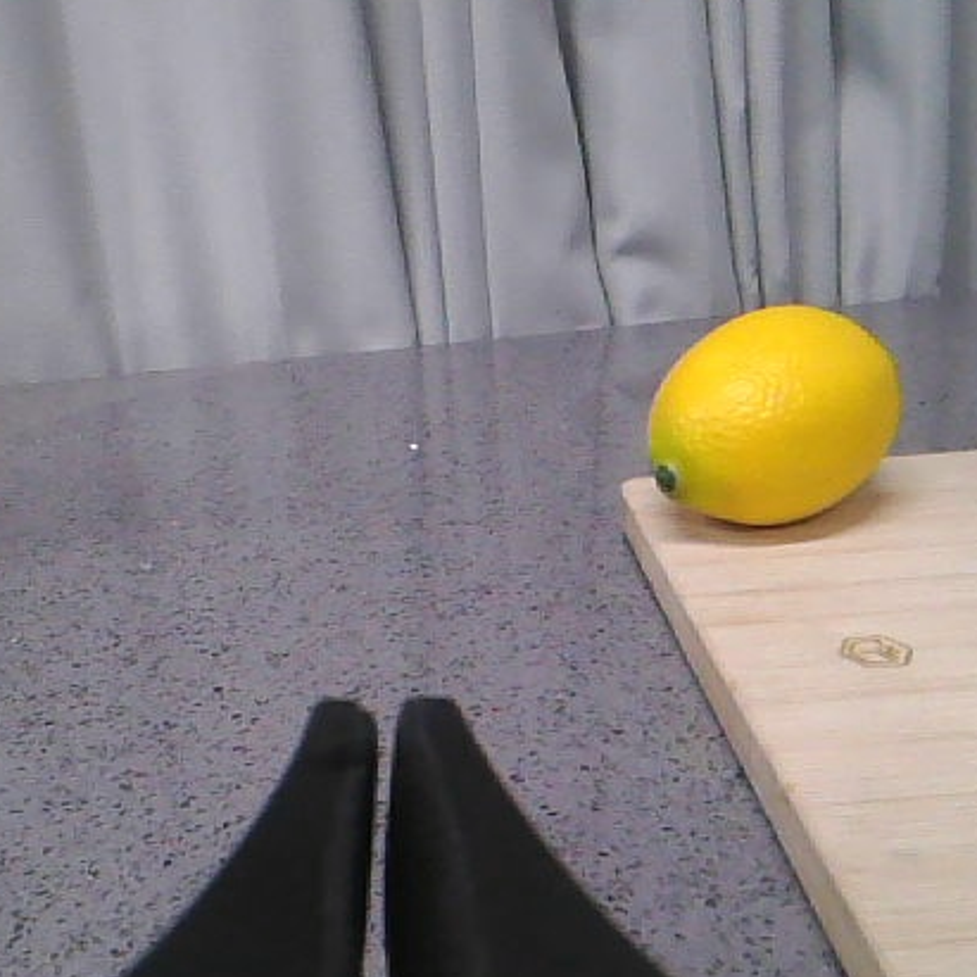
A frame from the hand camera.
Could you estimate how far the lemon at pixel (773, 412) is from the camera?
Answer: About 35.0cm.
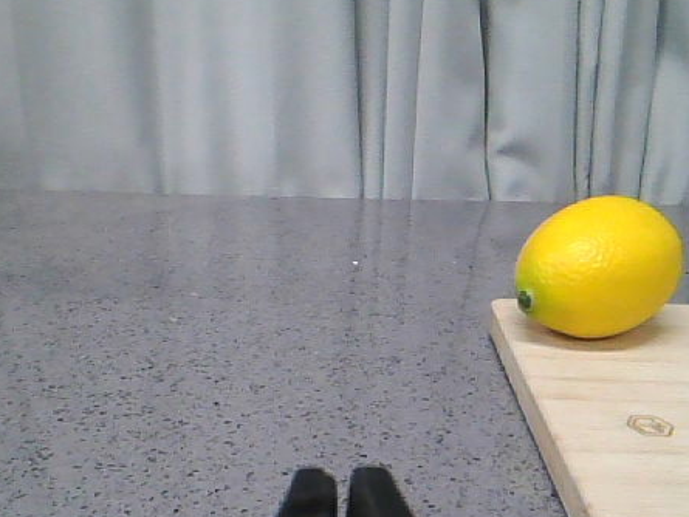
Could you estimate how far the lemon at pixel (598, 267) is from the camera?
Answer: About 34.7cm.
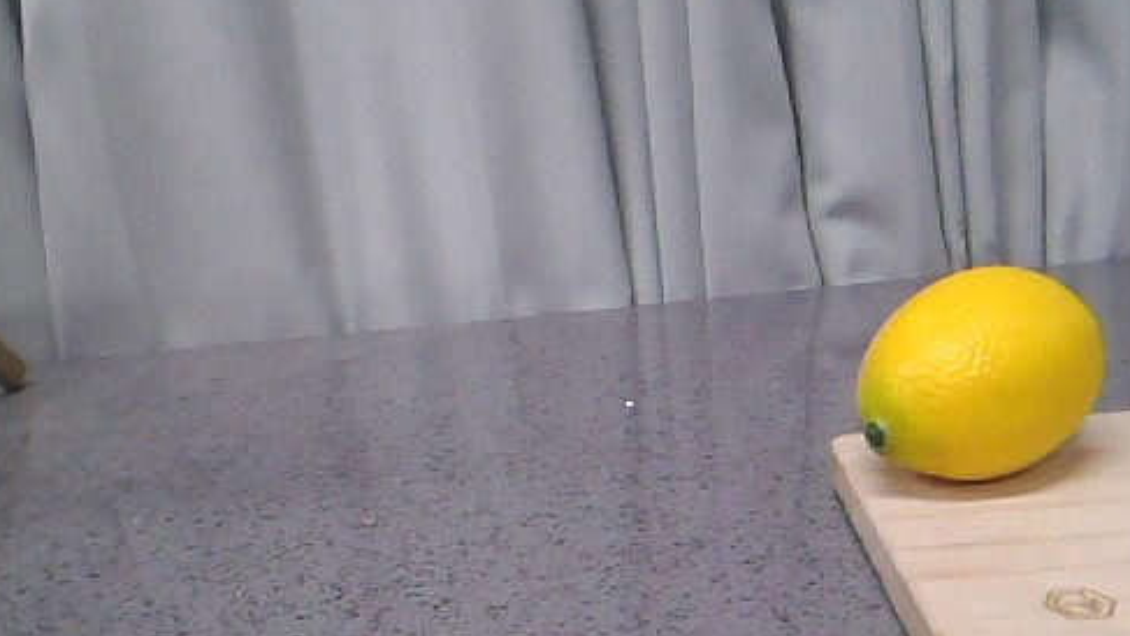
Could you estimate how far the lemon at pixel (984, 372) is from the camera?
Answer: About 35.0cm.
